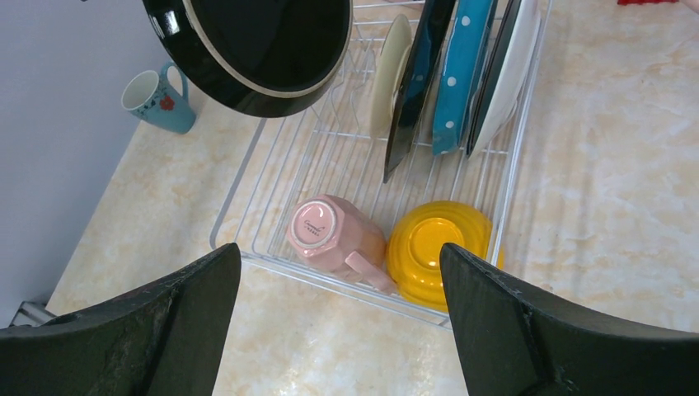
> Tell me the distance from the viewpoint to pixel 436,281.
roughly 34.8 cm
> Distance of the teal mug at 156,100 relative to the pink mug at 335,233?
roughly 45.2 cm
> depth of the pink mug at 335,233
roughly 33.1 cm
